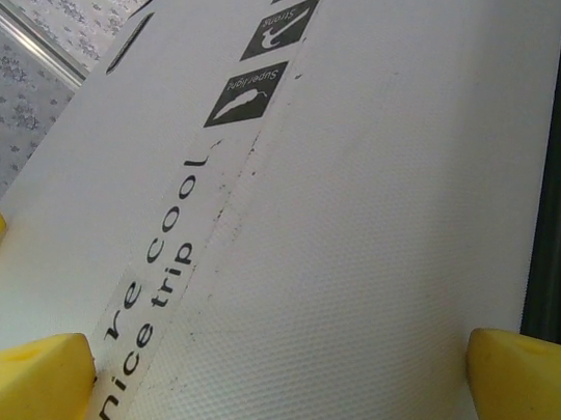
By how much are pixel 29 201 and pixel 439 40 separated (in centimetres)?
23.5

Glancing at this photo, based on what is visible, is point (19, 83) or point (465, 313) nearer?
point (465, 313)

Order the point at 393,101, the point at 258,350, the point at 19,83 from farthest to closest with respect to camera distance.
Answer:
the point at 19,83
the point at 393,101
the point at 258,350

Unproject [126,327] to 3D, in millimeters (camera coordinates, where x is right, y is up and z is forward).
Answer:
(-40, -30, 104)

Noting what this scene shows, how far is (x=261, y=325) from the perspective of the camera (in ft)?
0.27

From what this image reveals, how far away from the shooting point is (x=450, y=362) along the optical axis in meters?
0.09

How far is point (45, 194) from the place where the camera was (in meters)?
0.22

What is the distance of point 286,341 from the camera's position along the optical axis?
8.1 centimetres

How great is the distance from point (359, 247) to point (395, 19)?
69mm

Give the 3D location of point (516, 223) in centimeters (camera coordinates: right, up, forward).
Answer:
(6.6, -0.4, 11.3)

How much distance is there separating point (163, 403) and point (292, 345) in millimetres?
30

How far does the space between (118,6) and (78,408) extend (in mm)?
637

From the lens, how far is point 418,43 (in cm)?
11.0

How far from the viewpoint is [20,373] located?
0.236ft

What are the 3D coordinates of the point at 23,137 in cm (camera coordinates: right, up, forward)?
(-46.3, 13.1, 71.5)

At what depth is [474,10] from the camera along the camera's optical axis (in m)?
0.12

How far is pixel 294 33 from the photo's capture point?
0.13 m

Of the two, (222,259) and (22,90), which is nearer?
(222,259)

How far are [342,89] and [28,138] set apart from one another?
0.78m

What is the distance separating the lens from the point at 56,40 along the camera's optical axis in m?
0.72

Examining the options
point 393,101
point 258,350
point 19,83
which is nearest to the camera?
point 258,350
